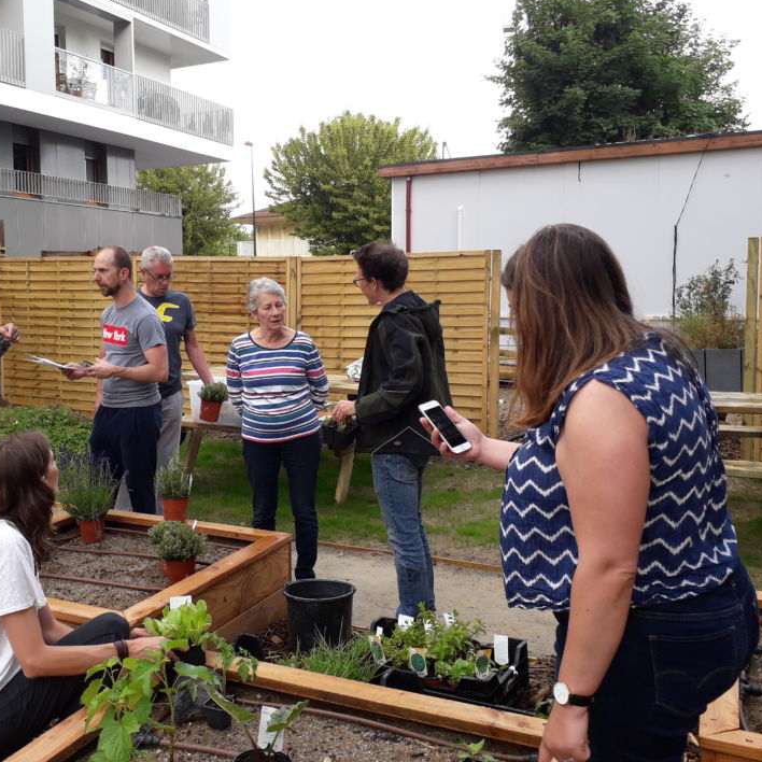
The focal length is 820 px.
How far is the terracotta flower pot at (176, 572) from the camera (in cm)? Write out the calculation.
Opposite edges: (161, 570), (195, 570)
Real span ≈ 15.6 cm
Span in the image = 195 - 161 = 34 px
Distance = focal length × real span / span in the image = 820 × 15.6 / 34 = 376.2 cm
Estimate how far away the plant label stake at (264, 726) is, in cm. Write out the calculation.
Opposite edges: (275, 705), (273, 750)
Real span ≈ 12.5 cm
Span in the image = √((275 - 273)² + (750 - 705)²) = 45 px
Distance = focal length × real span / span in the image = 820 × 12.5 / 45 = 227.8 cm
